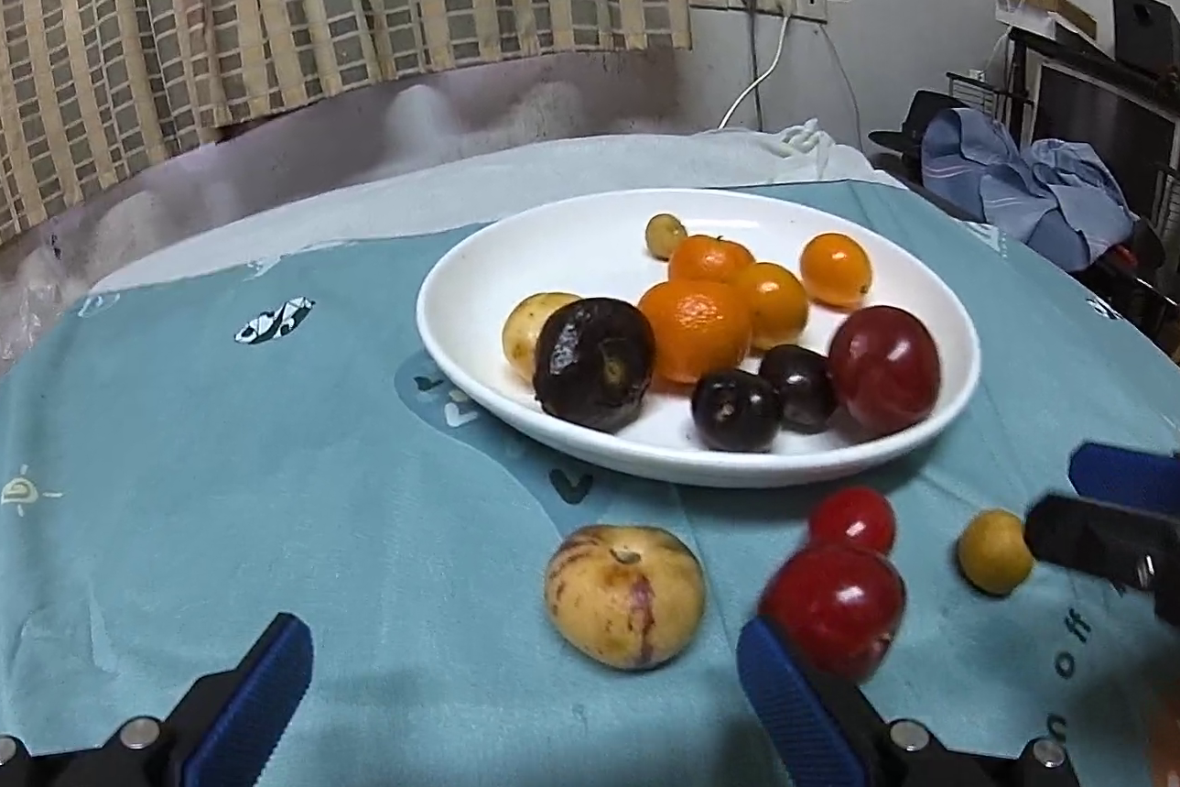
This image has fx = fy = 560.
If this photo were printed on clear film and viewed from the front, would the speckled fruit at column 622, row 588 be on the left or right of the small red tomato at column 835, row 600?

left

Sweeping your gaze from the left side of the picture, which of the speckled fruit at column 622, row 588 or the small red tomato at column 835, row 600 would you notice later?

the small red tomato

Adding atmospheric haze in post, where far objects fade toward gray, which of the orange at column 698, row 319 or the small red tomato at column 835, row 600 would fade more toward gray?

the orange

